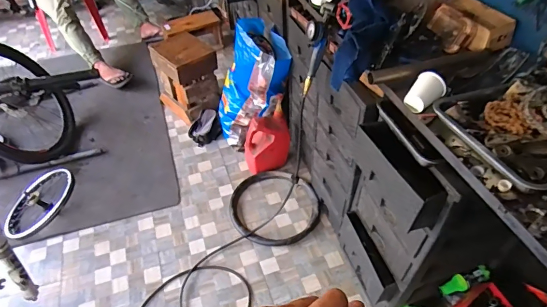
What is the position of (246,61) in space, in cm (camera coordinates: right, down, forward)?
(-12.3, -42.1, 176.8)

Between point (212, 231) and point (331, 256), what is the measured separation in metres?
0.521

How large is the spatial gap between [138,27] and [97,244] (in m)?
1.609

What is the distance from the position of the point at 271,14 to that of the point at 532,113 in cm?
132.1

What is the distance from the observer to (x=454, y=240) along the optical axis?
1.078 metres

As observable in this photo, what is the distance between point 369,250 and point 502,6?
844mm

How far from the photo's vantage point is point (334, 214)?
1.598m

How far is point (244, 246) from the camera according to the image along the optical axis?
5.317 feet

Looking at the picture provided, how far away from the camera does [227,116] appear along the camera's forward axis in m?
1.975

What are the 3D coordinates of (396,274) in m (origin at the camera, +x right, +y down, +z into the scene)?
(0.380, 0.373, 1.190)

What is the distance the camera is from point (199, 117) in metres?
2.063

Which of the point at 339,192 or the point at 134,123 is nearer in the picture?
the point at 339,192

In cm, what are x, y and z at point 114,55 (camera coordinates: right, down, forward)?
(-100.0, -61.4, 242.7)

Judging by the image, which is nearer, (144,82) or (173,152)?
(173,152)

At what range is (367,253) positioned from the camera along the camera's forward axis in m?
1.339

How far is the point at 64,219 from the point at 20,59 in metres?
1.015

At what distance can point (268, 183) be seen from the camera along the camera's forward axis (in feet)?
6.092

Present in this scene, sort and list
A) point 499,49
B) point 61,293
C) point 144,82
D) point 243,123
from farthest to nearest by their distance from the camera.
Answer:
point 144,82, point 243,123, point 61,293, point 499,49

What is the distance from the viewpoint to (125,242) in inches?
65.15

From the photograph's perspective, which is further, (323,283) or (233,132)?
(233,132)

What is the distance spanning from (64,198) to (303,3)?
49.51 inches

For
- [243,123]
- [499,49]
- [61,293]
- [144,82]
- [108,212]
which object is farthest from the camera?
[144,82]

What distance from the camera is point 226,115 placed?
6.483ft
